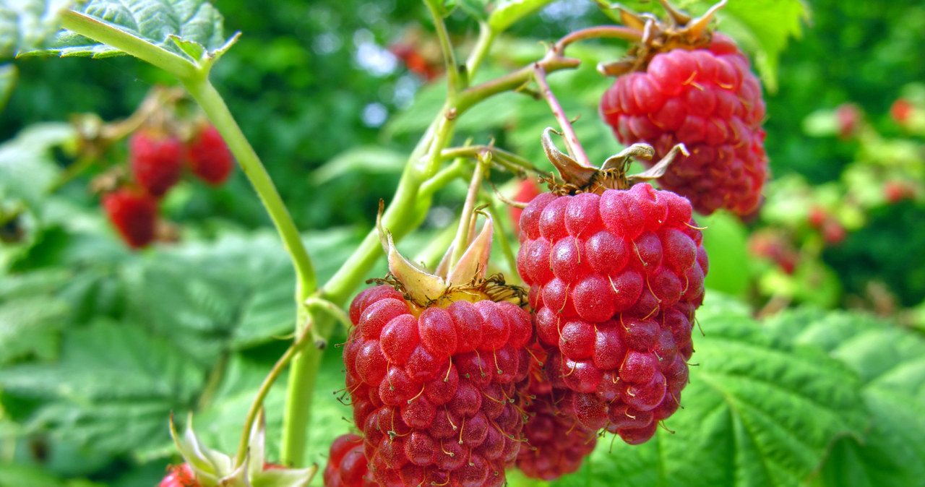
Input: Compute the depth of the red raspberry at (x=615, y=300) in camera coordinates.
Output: 7.4 cm
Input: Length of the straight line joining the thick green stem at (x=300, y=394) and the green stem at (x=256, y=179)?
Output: 2.4 cm
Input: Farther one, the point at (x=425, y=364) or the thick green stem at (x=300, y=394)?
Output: the thick green stem at (x=300, y=394)
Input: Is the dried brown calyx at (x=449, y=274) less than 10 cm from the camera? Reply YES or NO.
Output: YES
